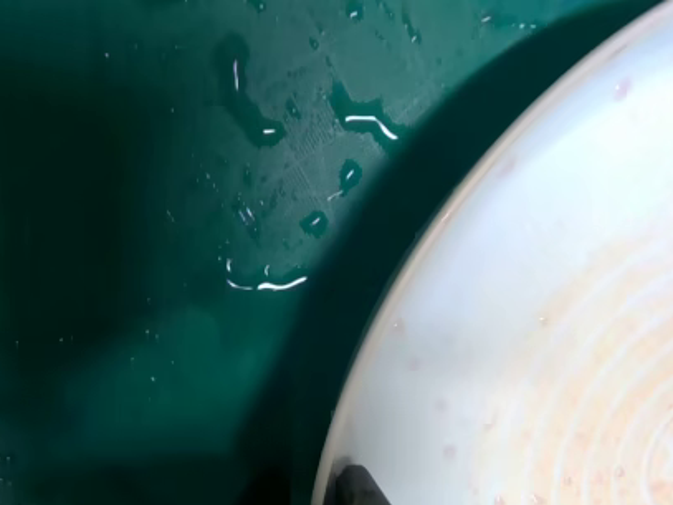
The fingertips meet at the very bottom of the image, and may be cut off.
tool-frame move to the white plate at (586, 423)	Right by 5.5 centimeters, then up by 0.4 centimeters, then forward by 1.4 centimeters
